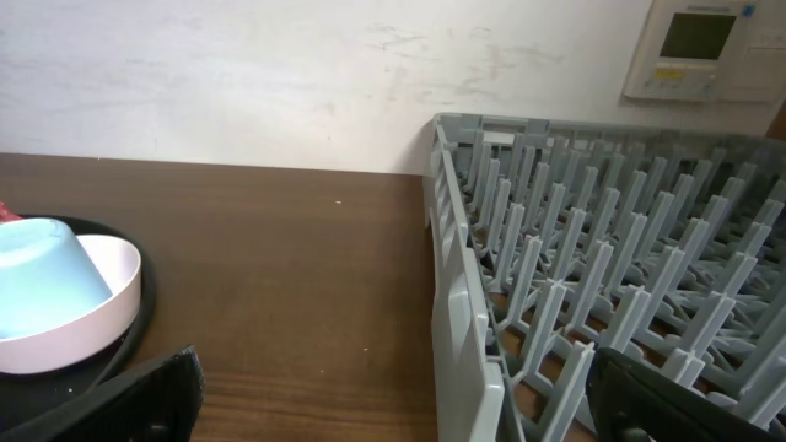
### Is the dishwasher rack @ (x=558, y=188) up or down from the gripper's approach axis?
Shift down.

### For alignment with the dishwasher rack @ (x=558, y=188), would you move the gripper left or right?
It's right for the dishwasher rack @ (x=558, y=188).

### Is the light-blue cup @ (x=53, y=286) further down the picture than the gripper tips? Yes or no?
No.

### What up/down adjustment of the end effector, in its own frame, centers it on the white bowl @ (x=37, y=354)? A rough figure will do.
For the arm to point straight at the white bowl @ (x=37, y=354), its up/down shift in the gripper's own frame is 12 centimetres down.

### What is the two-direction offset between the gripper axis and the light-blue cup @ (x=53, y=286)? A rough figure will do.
Move the gripper 23 centimetres left and 8 centimetres down.

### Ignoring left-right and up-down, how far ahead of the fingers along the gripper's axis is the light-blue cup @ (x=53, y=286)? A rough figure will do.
15 centimetres from the fingertips.

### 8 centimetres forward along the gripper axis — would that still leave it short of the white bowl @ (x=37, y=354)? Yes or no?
Yes.

